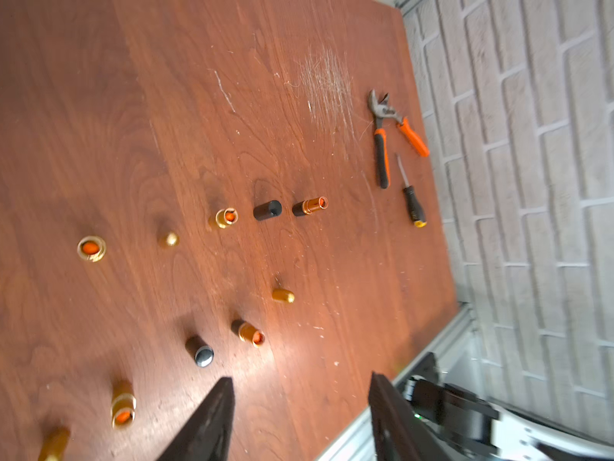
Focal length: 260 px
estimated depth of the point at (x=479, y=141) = 60.3cm
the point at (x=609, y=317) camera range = 50.5cm
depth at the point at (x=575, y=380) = 56.9cm
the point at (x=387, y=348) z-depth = 50.5cm
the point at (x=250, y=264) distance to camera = 35.4cm
